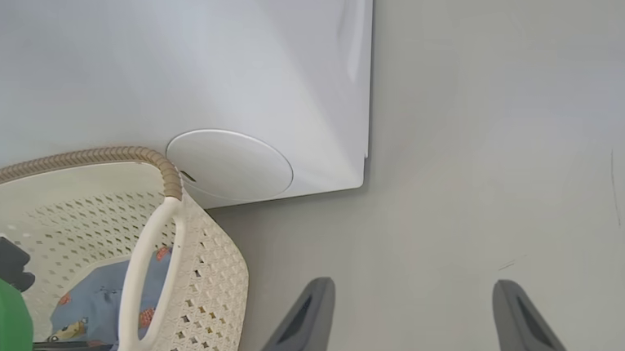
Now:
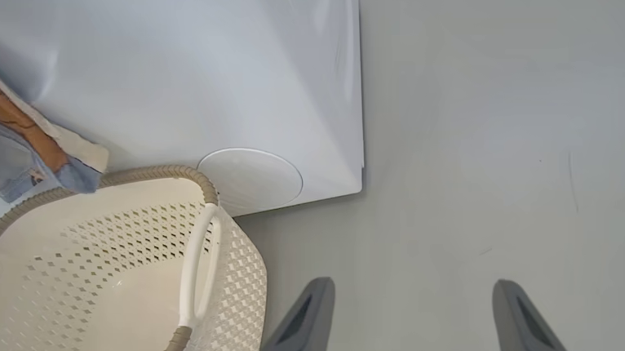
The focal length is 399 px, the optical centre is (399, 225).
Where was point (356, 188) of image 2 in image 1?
[357, 181]
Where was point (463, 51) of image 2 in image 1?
[490, 25]
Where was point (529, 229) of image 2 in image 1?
[562, 244]
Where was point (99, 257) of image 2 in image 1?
[64, 246]
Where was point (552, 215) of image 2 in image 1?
[591, 227]
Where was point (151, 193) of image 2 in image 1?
[113, 178]
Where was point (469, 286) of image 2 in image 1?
[485, 310]
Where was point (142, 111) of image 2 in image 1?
[91, 79]
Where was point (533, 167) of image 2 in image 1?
[569, 168]
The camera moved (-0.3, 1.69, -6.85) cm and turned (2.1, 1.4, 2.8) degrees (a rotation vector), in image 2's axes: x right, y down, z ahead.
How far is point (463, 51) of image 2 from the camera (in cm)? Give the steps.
Match in image 1: (490, 25)
Lens distortion: small
Corrected for the turn = (490, 25) rotated by (-2.1, -1.4, -2.8) degrees = (469, 40)
Shift in y = 40 − 51 = -11 px
Pixels from centre = 40 − 225 = -185 px
Depth = (focal length × move down − pixels from centre × move ahead) ÷ shift = (399 × 1.69 − (-185) × (-6.85)) ÷ (-11) = (674.31 − 1267.25) ÷ (-11) = -592.94 ÷ (-11) = 53.9 cm
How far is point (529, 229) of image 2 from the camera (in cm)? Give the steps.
Match in image 1: (562, 244)
Lens distortion: small
Corrected for the turn = (562, 244) rotated by (-2.1, -1.4, -2.8) degrees = (552, 251)
Shift in x = 552 − 529 = 23 px
Pixels from centre = 552 − 399 = 153 px
Depth = (focal length × move right − pixels from centre × move ahead) ÷ shift = (399 × (-0.3) − 153 × (-6.85)) ÷ 23 = (-119.7 − (-1048.05)) ÷ 23 = 928.35 ÷ 23 = 40.4 cm
